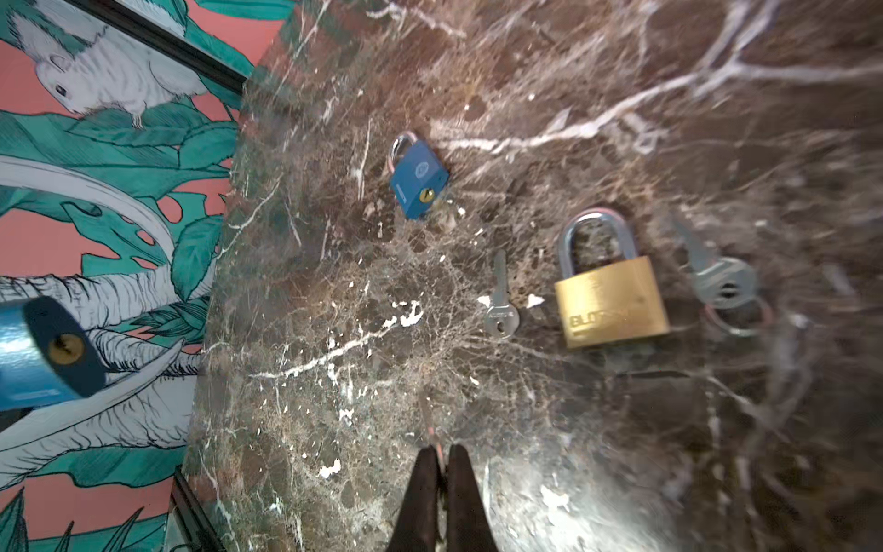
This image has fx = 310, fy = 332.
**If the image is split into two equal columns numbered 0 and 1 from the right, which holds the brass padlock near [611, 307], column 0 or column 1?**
Column 0

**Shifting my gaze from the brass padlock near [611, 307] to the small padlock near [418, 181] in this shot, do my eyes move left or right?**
Left

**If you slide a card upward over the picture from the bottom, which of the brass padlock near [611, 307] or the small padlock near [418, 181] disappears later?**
The small padlock

